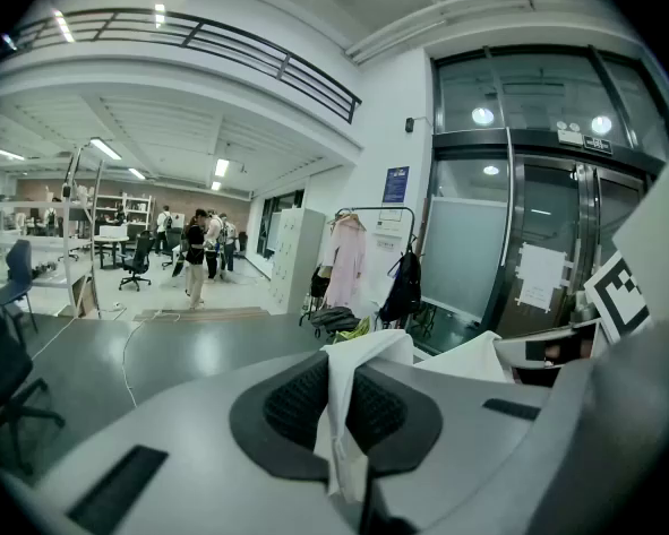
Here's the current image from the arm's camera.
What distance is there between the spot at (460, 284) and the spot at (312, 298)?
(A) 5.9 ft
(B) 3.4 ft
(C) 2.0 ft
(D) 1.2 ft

A

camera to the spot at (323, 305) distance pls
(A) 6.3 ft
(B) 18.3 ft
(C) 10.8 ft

A

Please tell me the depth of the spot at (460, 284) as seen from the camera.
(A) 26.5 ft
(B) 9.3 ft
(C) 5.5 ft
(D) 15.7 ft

C

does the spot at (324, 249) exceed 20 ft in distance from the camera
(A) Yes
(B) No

B

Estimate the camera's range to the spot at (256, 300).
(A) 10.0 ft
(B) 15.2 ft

A

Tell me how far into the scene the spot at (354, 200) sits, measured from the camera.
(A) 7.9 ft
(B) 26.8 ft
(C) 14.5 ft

A

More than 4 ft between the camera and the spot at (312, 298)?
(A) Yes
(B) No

A

